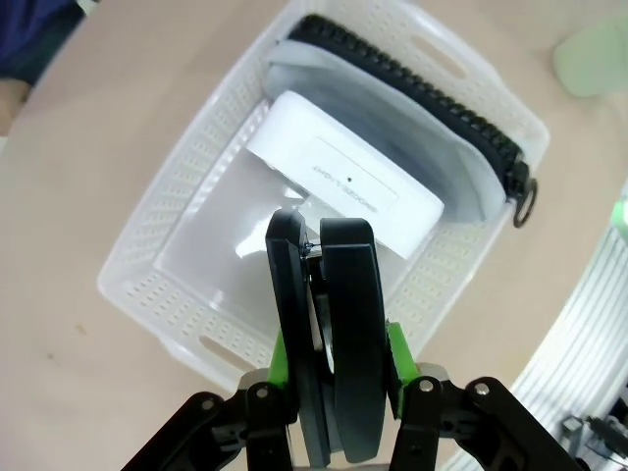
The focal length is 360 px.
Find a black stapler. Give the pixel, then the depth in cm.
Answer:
(326,323), 12.7 cm

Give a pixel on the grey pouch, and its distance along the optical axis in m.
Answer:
(447,161), 0.217 m

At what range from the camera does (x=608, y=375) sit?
20.44 inches

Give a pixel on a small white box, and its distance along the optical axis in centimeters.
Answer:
(345, 186), 21.9 centimeters

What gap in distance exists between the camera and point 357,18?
23.8 cm

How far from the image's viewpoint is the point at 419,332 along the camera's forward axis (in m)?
0.239

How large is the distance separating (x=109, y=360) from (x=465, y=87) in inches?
15.52

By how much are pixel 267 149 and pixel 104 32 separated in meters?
0.229

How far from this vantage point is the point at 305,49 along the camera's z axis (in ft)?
0.633

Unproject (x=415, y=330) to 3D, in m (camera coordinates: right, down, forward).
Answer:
(0.073, 0.065, 0.244)

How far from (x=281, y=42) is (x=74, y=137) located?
0.212m

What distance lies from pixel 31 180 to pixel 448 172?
36.6 centimetres

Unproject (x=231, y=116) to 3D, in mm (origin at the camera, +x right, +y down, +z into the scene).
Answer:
(-60, -90, 243)

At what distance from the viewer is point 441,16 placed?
287 mm

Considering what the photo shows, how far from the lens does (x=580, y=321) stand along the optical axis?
492 mm

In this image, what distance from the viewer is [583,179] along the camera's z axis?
12.43 inches

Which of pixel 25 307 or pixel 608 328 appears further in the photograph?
pixel 608 328

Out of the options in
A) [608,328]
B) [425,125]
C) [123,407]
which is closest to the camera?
[425,125]

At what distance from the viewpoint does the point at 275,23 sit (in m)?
0.204

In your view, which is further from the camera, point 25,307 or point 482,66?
point 25,307

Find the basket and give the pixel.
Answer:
(187, 192)
